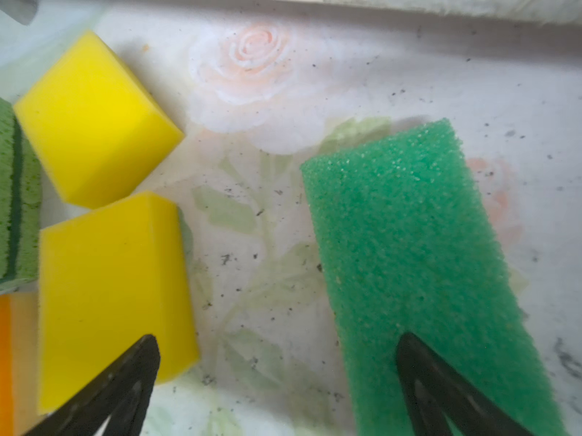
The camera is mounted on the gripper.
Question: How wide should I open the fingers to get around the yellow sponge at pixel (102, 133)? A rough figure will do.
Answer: ~0.09 m

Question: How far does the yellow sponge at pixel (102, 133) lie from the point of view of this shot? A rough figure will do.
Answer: ~0.14 m

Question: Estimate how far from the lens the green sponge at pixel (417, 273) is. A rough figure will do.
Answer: ~0.10 m

